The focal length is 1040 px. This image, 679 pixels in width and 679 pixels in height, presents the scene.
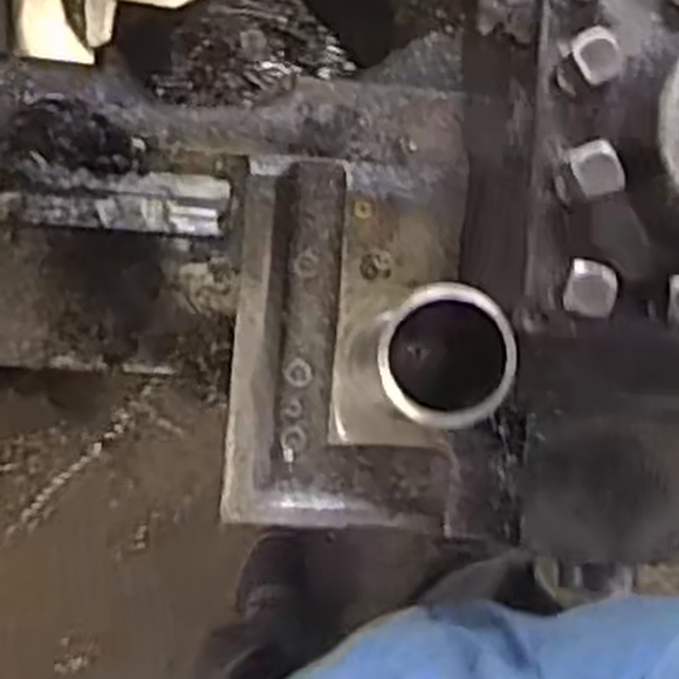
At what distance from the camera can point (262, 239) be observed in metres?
0.566

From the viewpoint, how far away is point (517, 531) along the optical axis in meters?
0.553

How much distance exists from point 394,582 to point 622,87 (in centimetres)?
105.4

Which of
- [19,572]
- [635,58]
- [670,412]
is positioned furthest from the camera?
[19,572]

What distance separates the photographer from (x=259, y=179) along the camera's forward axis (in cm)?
56.8

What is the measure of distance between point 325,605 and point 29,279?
82.7 cm

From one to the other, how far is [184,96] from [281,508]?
722 mm

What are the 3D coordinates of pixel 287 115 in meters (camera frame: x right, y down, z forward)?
(-0.030, -0.129, 0.594)

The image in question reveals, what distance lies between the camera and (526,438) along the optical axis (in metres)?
0.552

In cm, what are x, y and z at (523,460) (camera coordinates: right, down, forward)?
(9.8, 6.4, 55.2)

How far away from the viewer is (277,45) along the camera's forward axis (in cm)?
113.4

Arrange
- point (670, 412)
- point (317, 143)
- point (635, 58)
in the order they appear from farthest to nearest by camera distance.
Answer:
point (317, 143) → point (670, 412) → point (635, 58)

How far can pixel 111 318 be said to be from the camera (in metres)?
0.663

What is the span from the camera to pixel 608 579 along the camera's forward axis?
557 mm

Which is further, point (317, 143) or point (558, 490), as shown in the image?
point (317, 143)

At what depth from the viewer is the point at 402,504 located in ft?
1.853

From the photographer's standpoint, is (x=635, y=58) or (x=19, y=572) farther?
(x=19, y=572)

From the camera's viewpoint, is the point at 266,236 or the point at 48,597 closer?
the point at 266,236

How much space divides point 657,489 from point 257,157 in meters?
0.282

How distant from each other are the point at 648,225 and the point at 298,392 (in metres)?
0.240

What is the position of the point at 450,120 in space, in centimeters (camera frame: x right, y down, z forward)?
(6.5, -12.9, 60.0)

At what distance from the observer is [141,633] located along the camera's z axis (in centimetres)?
140.3
